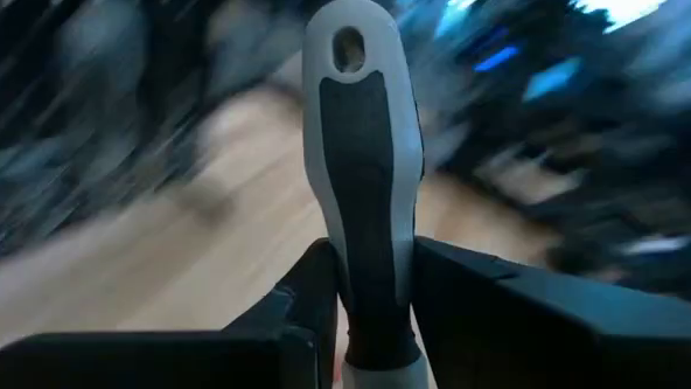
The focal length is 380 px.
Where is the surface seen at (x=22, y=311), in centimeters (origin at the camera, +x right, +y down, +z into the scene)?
(-23.3, 8.4, 26.9)

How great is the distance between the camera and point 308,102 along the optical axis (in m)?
0.085

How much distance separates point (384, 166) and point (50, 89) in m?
0.248

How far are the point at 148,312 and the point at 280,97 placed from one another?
16.48 inches

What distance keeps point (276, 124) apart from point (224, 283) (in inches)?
11.32

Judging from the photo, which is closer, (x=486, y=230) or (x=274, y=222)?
(x=274, y=222)

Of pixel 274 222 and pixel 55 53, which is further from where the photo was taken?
pixel 274 222

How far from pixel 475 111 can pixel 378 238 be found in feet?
1.770

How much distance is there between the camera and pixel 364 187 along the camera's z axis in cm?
8.7

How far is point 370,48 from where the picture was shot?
0.270 feet

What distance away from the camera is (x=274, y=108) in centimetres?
59.3

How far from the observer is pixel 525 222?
0.548m

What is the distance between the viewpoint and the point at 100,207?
31.0cm

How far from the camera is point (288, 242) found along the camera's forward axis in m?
0.392

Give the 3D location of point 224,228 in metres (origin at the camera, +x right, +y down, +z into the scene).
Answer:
(-0.122, 0.034, 0.381)

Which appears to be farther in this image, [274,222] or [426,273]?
[274,222]

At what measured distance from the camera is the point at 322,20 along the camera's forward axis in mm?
83

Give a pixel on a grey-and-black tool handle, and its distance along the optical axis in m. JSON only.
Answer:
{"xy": [360, 201], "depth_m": 0.088}
